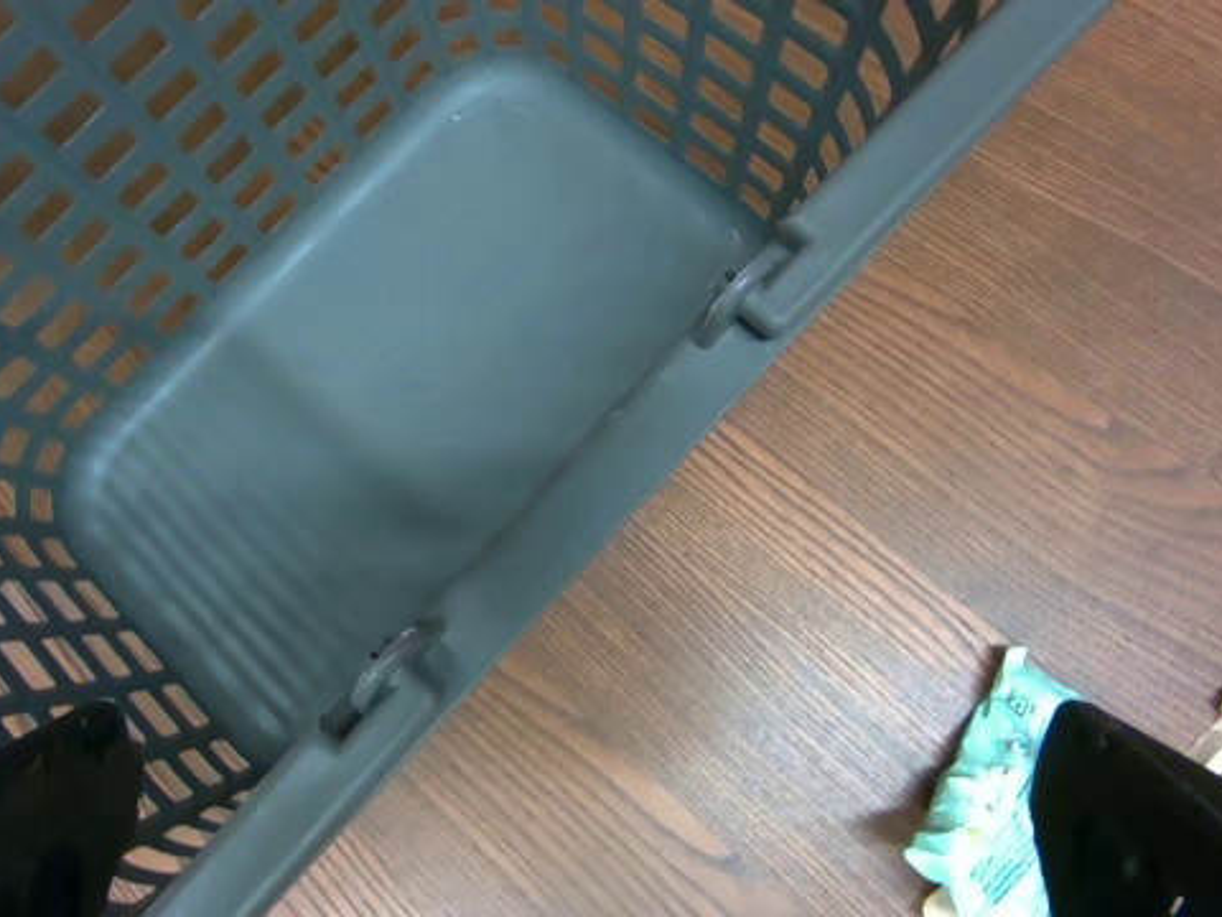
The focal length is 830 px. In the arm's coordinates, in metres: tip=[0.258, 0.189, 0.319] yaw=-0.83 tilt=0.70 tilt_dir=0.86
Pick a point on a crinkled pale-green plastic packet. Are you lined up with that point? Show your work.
Crinkled pale-green plastic packet: pixel (968, 852)
Where the gripper would land if it went straight down: (610, 686)
Offset right in the image ≈ 0.151 m
Offset up in the image ≈ -0.066 m
Image right, in the arm's axes = (cos(yaw), sin(yaw)) = (cos(-0.83), sin(-0.83)) = (0.675, -0.738)
Image up, in the arm's axes = (-sin(yaw), cos(yaw)) = (0.738, 0.675)
Move = offset right × image right + offset up × image up = 0.151 × (0.675, -0.738) + (-0.066) × (0.738, 0.675) = (0.053, -0.156) m
New position = tip + move = (0.258, 0.189) + (0.053, -0.156) = (0.311, 0.033) m
Distance to move = √(0.053² + (-0.156)²) = 0.165 m
Lined up (within 0.02 m)? 0.165 ≥ 0.02, so no
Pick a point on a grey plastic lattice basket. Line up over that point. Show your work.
Grey plastic lattice basket: pixel (263, 301)
Where the gripper would land if it went straight down: (610, 686)
Offset right in the image ≈ -0.185 m
Offset up in the image ≈ 0.201 m
Image right, in the arm's axes = (cos(yaw), sin(yaw)) = (cos(-0.83), sin(-0.83)) = (0.675, -0.738)
Image up, in the arm's axes = (-sin(yaw), cos(yaw)) = (0.738, 0.675)
Move = offset right × image right + offset up × image up = -0.185 × (0.675, -0.738) + 0.201 × (0.738, 0.675) = (0.023, 0.272) m
New position = tip + move = (0.258, 0.189) + (0.023, 0.272) = (0.281, 0.461) m
Distance to move = √(0.023² + 0.272²) = 0.273 m
Lined up before moving (within 0.02 m)? 0.273 ≥ 0.02, so no
